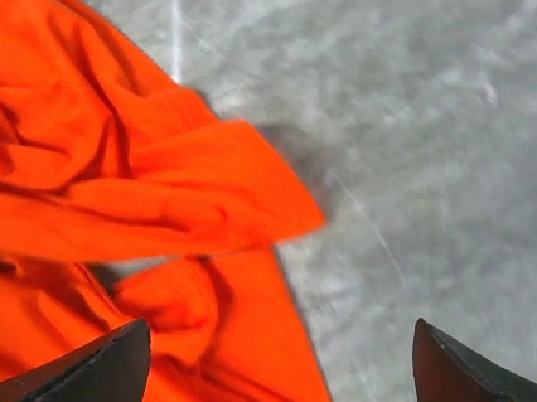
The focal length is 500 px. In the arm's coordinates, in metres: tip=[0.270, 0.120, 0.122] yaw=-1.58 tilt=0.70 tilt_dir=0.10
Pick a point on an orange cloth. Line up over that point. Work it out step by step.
Orange cloth: pixel (47, 153)
Going straight down, the gripper lands at: (307, 270)
Gap right in the image ≈ -0.126 m
Gap up in the image ≈ 0.060 m
Image right, in the arm's axes = (cos(yaw), sin(yaw)) = (cos(-1.58), sin(-1.58)) = (-0.009, -1.000)
Image up, in the arm's axes = (-sin(yaw), cos(yaw)) = (1.000, -0.009)
Move = gap right * image right + gap up * image up = -0.126 * (-0.009, -1.000) + 0.060 * (1.000, -0.009) = (0.061, 0.125) m
Target = tip + move = (0.270, 0.120) + (0.061, 0.125) = (0.331, 0.245) m
Distance to move = sqrt(0.061^2 + 0.125^2) = 0.139 m
Lined up before the move (within 0.02 m)? 0.139 >= 0.02, so no
